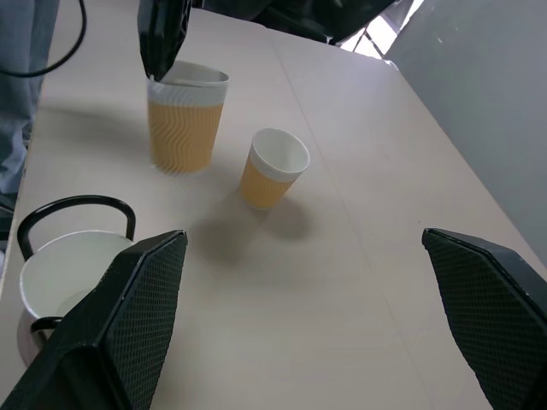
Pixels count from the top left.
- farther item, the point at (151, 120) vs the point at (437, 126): The point at (437, 126)
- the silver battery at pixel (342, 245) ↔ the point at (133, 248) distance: Not in view
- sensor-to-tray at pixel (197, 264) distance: Can't see any tray
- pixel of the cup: (185, 114)
